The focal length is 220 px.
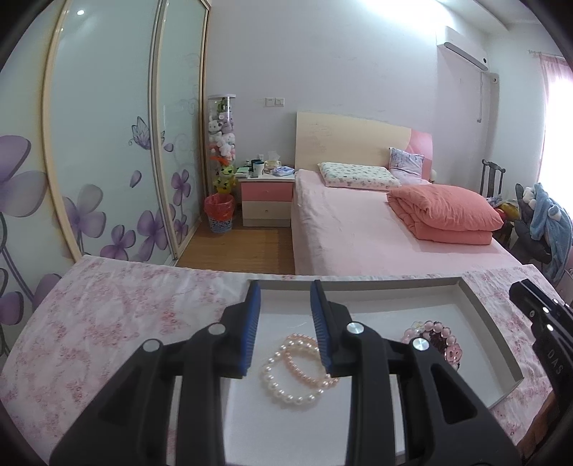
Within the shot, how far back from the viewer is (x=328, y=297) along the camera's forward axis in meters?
0.26

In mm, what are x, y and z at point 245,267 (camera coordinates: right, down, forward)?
(-277, 226, 1470)

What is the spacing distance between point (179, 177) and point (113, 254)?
858mm

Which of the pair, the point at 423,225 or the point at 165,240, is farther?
the point at 165,240

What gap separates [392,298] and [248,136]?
1987 mm

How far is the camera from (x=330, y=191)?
1.54 metres

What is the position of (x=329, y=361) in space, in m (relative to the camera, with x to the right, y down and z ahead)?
(0.015, 0.044, 0.067)

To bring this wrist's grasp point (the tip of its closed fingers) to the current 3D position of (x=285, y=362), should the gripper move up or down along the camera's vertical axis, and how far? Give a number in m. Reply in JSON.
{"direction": "down", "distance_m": 0.094}

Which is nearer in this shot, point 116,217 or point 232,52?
point 116,217

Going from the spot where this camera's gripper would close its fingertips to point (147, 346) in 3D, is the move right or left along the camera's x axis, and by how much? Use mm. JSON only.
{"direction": "left", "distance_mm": 51}

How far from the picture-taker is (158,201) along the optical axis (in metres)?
1.23

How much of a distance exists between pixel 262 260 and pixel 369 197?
88.9 cm

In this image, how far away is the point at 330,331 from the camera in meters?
0.08

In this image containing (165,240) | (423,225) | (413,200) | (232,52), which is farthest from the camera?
(232,52)

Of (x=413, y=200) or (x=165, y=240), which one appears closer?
(x=413, y=200)

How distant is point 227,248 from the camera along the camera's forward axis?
1.65 meters

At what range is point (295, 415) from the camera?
0.473 feet

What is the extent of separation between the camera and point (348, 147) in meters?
1.90

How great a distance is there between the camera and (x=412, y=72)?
5.054 feet

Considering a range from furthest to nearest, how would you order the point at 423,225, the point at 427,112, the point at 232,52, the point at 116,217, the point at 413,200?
the point at 427,112 > the point at 232,52 > the point at 413,200 > the point at 423,225 > the point at 116,217

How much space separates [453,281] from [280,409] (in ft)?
0.98

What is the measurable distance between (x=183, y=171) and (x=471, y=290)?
1.79 meters

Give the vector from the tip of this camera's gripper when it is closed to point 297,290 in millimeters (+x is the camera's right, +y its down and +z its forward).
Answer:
(14, 34, 132)

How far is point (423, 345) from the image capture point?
0.06 metres

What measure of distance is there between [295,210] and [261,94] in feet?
3.77

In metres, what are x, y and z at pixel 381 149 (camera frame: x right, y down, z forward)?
(0.938, -0.823, 1.895)

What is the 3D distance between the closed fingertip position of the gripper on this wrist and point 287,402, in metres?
0.12
